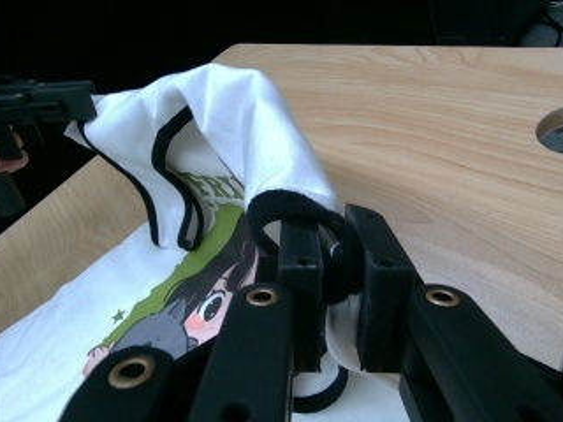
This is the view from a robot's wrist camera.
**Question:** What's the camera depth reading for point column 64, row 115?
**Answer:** 28.7 cm

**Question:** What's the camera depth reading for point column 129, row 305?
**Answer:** 30.8 cm

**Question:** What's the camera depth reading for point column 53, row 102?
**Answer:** 28.1 cm

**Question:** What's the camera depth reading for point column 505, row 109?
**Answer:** 26.9 cm

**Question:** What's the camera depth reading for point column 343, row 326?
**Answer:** 8.7 cm

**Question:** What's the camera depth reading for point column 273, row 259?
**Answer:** 9.1 cm

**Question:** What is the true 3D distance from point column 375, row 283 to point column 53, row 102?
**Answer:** 29.3 cm

